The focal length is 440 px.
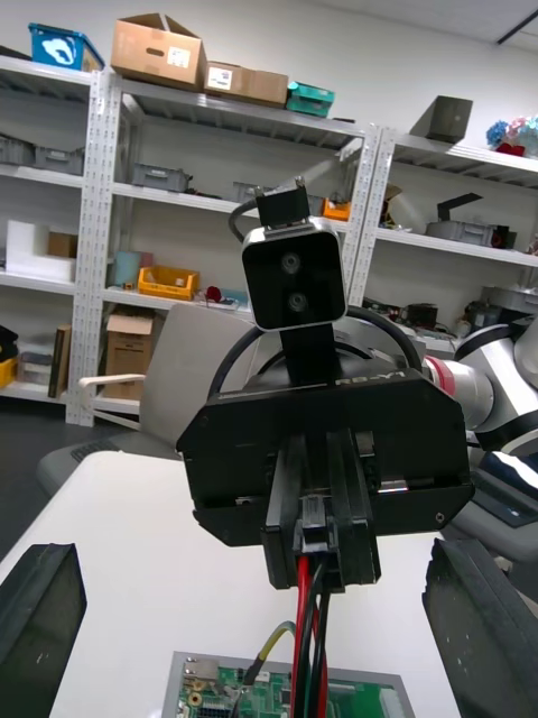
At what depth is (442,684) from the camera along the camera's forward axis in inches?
20.78

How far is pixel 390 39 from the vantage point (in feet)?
7.929

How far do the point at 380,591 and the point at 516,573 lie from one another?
147.0cm

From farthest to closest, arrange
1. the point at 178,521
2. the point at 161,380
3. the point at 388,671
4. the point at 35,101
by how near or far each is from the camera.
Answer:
1. the point at 35,101
2. the point at 161,380
3. the point at 178,521
4. the point at 388,671

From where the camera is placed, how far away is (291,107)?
2189mm

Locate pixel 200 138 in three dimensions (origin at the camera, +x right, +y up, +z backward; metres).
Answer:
(-0.385, 1.295, -2.587)

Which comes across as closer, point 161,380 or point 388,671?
point 388,671

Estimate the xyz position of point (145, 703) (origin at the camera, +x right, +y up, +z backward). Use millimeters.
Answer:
(-123, -356, -446)

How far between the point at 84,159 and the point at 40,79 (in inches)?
17.16

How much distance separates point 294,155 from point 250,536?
2.749 meters

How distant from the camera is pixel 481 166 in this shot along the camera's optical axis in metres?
2.472

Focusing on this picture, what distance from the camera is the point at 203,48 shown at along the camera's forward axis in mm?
2063

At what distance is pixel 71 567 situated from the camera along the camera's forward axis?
9.7 centimetres

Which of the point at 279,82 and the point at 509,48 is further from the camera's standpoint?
the point at 509,48

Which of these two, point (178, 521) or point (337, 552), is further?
point (178, 521)

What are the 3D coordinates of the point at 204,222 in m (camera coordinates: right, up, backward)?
(-0.368, 0.819, -2.671)

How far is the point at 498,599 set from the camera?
0.282ft

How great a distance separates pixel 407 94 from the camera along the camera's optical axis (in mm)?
2470

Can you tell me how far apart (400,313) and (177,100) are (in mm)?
1722

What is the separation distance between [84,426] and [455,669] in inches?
102.01

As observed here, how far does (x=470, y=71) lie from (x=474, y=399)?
2.858 meters

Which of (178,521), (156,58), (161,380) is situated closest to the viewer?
(178,521)

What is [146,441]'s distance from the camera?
1489 mm
